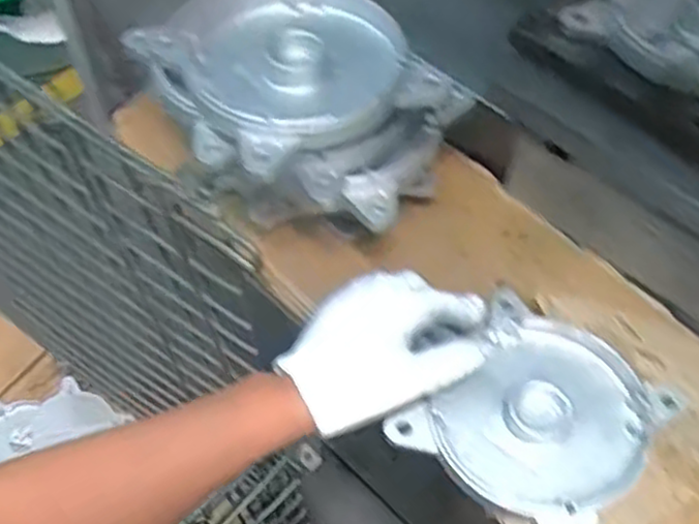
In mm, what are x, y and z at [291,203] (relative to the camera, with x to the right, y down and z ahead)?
(-44, -39, 554)

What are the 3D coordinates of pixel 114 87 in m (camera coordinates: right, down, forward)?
(-0.211, -0.149, 0.680)

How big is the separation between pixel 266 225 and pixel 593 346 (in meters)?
0.25

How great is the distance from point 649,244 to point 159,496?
38.1cm

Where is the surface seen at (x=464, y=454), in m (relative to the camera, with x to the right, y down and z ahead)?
(0.073, 0.125, 0.466)

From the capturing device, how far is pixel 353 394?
0.47 metres

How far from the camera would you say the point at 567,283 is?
0.57 m

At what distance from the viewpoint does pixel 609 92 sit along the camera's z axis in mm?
532

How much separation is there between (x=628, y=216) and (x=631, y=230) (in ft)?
0.04

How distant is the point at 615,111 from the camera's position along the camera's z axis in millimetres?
533

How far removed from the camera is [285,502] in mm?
910

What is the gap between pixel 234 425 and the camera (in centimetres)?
44.1

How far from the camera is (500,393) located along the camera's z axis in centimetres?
49.1

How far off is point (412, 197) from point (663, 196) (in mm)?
176

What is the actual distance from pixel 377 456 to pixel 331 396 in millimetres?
789

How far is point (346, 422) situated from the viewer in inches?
18.25

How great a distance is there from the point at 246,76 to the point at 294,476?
530 mm

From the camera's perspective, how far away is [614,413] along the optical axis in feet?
1.59
